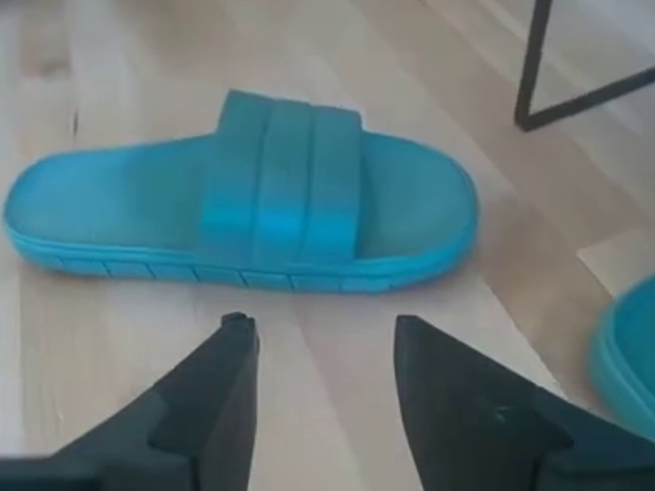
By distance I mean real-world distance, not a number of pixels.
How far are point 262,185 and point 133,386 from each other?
0.12 meters

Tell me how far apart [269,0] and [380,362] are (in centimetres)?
35.9

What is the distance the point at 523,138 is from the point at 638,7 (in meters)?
0.17

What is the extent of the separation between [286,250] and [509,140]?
0.17 m

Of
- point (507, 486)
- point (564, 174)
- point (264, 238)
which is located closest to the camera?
point (507, 486)

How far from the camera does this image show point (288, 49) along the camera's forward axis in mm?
439

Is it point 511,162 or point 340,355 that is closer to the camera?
point 340,355

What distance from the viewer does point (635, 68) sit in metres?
0.38

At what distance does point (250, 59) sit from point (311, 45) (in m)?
0.05

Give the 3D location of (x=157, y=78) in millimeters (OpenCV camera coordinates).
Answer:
(-134, -131, 433)

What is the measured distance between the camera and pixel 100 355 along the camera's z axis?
0.28 m

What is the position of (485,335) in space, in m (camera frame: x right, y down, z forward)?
(0.072, 0.042, 0.267)

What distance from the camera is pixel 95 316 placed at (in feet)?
0.96

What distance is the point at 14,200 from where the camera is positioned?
306 mm

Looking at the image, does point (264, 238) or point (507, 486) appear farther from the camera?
point (264, 238)

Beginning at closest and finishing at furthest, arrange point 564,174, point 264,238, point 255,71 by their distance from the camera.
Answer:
point 264,238 < point 564,174 < point 255,71

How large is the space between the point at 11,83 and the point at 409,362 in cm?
48.2

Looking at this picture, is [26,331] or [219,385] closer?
[219,385]

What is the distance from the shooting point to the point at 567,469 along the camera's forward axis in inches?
2.24

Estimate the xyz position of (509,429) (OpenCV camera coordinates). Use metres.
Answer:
(0.021, 0.021, 0.067)

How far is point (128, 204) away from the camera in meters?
0.31

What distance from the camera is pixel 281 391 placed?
25.8cm

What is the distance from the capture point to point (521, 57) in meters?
0.40
